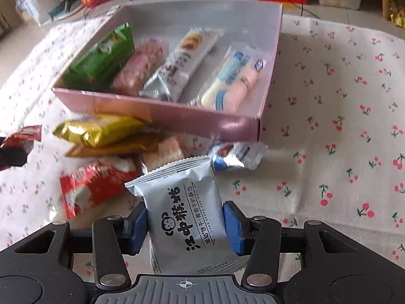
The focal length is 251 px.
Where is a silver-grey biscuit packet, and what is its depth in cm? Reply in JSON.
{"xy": [186, 217], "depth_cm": 12.3}
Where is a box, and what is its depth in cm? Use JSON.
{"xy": [158, 112], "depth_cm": 23.1}
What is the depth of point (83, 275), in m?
0.194
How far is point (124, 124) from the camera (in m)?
0.225
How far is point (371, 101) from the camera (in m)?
0.216
